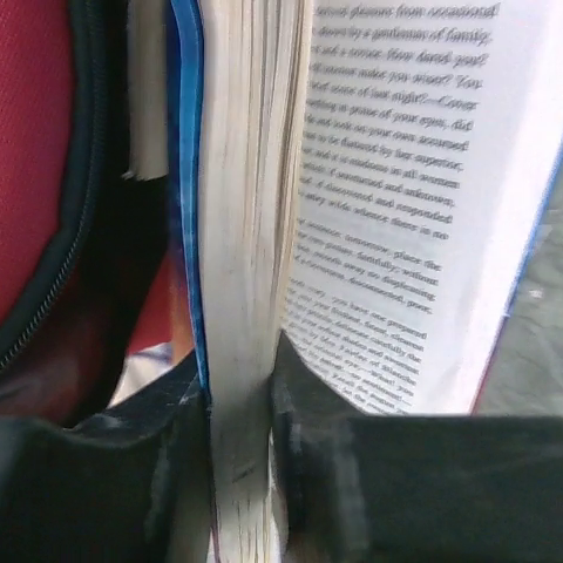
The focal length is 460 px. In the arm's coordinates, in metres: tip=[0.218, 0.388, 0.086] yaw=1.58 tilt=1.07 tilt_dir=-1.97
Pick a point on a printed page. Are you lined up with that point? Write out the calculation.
Printed page: pixel (418, 94)
Where the gripper would land if lowered vertically: (396, 285)
Gap right in the image ≈ -0.003 m
Gap up in the image ≈ 0.069 m
Image right, in the arm's axes = (cos(yaw), sin(yaw)) = (cos(1.58), sin(1.58)) = (-0.009, 1.000)
Image up, in the arm's axes = (-sin(yaw), cos(yaw)) = (-1.000, -0.009)
Move = gap right · image right + gap up · image up = -0.003 · (-0.009, 1.000) + 0.069 · (-1.000, -0.009) = (-0.069, -0.004) m
Goal = tip + move = (0.218, 0.388) + (-0.069, -0.004) = (0.149, 0.384) m
Distance to move = √((-0.069)² + (-0.004)²) = 0.069 m
Lined up (within 0.02 m)? 0.069 ≥ 0.02, so no
